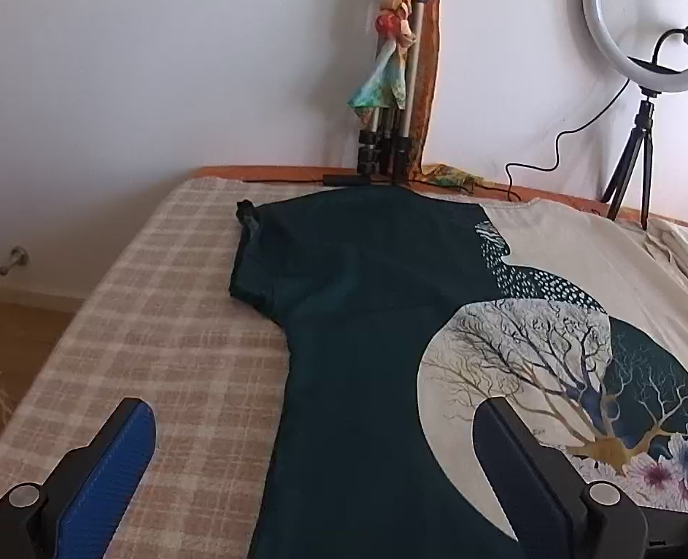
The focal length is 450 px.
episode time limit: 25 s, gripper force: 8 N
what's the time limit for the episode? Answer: 25 seconds
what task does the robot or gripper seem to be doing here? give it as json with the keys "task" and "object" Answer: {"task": "folding or spreading out clothing", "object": "shirt with a tree print"}
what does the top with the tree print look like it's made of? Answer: It looks like it's made of a soft, thin fabric.
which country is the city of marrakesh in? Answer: morocco
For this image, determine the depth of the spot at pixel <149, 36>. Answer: 56 cm
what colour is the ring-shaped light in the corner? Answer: white
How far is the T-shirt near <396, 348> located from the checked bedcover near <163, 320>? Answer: 20 cm
